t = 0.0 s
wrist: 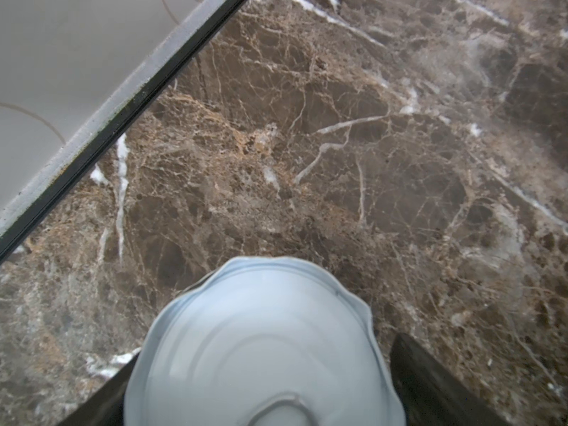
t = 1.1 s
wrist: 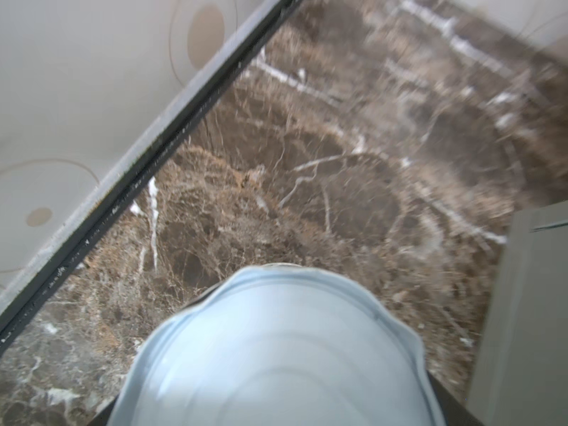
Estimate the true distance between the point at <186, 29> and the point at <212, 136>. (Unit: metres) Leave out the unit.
0.107
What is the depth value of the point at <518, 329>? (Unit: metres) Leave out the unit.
0.160
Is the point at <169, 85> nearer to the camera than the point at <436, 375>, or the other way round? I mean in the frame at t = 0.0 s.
point at <436, 375>
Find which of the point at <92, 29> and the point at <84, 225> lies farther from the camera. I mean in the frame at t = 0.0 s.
point at <92, 29>
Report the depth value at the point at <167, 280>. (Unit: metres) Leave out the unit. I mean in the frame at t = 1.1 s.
0.177
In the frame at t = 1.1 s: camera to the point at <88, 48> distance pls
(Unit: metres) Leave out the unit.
0.165
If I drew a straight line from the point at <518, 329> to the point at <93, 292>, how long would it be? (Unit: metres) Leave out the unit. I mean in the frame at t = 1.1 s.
0.296
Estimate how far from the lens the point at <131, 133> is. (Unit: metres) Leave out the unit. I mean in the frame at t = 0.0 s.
0.143
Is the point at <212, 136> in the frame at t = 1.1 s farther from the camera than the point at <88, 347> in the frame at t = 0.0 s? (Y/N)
Y
